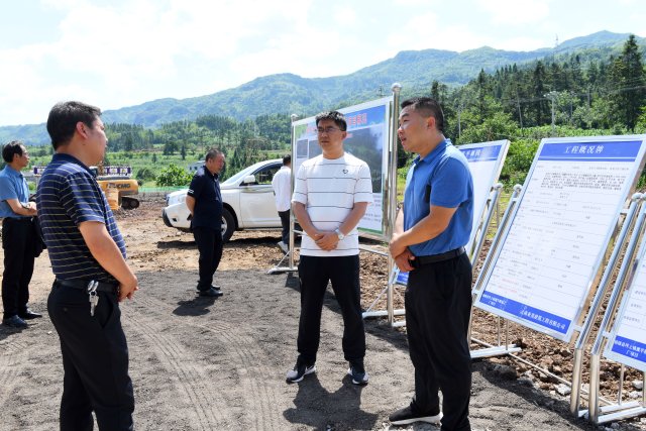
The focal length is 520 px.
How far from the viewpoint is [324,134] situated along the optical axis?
12.3ft

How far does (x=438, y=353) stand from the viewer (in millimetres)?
2777

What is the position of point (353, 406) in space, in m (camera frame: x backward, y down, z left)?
(-3.48, 1.27, -0.20)

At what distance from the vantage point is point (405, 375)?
398 centimetres

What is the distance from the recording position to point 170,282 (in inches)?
310

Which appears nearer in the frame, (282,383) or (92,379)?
(92,379)

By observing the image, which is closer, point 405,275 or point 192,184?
point 405,275

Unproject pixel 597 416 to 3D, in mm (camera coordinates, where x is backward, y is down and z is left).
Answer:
(-3037, 1164, -1588)

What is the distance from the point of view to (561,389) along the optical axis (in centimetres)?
362

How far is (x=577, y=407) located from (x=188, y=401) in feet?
8.21

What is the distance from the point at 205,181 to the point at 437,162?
432 cm

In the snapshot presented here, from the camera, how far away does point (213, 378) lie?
4023 mm

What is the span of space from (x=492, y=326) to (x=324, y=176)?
2.58 metres

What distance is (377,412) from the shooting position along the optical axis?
11.1 ft

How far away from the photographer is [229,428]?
3191 mm

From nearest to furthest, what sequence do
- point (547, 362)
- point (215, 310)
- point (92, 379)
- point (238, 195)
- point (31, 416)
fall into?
point (92, 379) < point (31, 416) < point (547, 362) < point (215, 310) < point (238, 195)

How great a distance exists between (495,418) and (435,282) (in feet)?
3.61

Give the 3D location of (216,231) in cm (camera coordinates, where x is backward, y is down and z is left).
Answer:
(-674, 21, 137)

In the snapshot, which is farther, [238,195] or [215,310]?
[238,195]

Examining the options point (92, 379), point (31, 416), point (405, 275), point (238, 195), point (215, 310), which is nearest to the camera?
point (92, 379)

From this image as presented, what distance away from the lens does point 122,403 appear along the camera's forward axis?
2.33m

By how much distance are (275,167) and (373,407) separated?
8.82 m

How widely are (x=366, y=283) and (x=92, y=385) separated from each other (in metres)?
5.42
